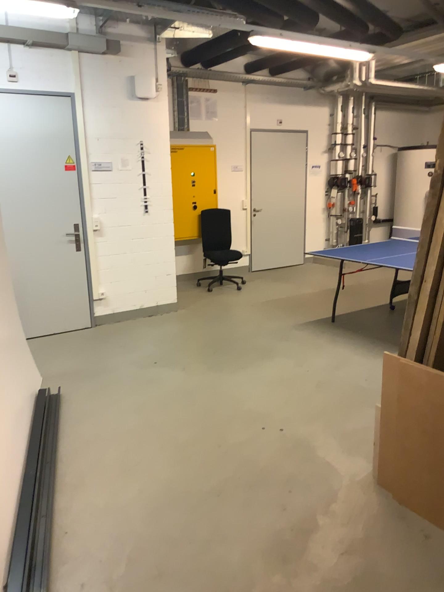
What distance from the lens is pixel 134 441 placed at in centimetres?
293

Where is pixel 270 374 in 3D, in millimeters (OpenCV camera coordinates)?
(390, 671, 3865)

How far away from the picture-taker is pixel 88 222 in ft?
16.2

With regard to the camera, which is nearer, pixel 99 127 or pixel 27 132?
pixel 27 132

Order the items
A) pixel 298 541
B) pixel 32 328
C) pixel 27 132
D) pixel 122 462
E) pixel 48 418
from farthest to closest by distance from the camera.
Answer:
pixel 32 328 → pixel 27 132 → pixel 48 418 → pixel 122 462 → pixel 298 541

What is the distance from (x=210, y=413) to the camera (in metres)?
3.25

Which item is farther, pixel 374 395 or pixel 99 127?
pixel 99 127

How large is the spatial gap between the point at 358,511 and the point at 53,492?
149cm

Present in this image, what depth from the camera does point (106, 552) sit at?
80.7 inches

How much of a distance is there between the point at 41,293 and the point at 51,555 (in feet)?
10.5

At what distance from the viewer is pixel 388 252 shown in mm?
4852

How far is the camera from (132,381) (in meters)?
3.80

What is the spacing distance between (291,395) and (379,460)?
1.12 metres

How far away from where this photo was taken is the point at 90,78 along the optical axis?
15.9 ft

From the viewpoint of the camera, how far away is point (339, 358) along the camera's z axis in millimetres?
4152

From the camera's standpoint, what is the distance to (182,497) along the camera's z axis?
2.41 metres

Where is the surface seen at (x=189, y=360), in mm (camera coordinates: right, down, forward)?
(-270, 612, 4215)

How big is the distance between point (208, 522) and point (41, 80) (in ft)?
13.5

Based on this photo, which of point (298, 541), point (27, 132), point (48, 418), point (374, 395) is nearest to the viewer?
point (298, 541)

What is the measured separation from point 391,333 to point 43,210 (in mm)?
3546

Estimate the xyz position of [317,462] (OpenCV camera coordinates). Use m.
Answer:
(0.52, 0.94, 2.67)

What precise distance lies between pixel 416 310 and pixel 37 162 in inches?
149

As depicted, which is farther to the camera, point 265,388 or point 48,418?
point 265,388
